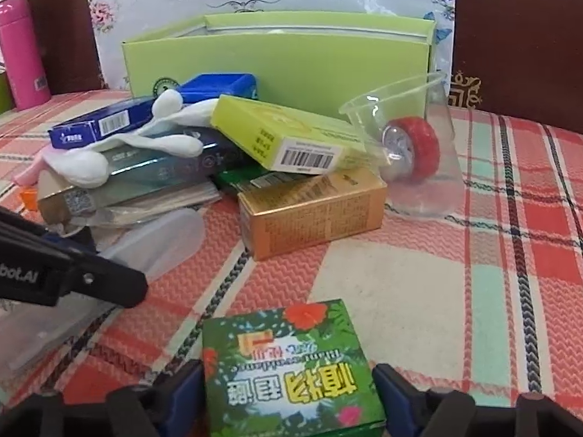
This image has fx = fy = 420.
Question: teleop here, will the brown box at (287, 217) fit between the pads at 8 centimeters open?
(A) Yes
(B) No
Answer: A

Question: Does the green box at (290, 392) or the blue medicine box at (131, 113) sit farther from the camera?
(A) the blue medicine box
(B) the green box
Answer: A

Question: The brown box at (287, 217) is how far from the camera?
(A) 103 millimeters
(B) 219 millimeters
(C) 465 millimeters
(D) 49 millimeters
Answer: B

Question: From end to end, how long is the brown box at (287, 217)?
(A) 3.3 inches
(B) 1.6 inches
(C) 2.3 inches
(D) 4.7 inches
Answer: A

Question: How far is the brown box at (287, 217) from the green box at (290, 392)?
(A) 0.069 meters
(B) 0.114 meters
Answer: B

